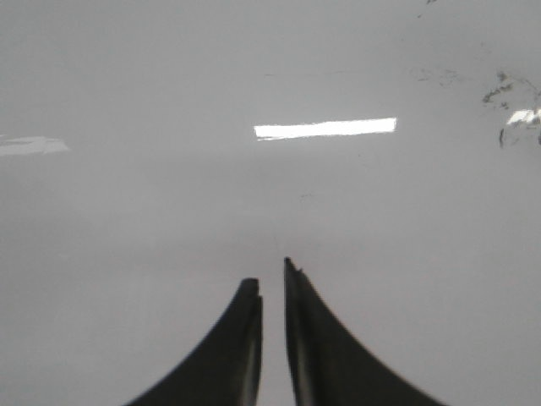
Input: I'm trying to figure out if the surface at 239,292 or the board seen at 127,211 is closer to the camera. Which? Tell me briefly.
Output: The surface at 239,292 is nearer.
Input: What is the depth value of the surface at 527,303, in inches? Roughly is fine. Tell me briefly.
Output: The surface at 527,303 sits about 13 inches away.
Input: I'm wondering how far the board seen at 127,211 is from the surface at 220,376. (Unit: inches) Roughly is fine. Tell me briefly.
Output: 12 inches
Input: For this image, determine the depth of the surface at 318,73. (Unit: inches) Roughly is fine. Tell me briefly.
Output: Estimated at 13 inches.
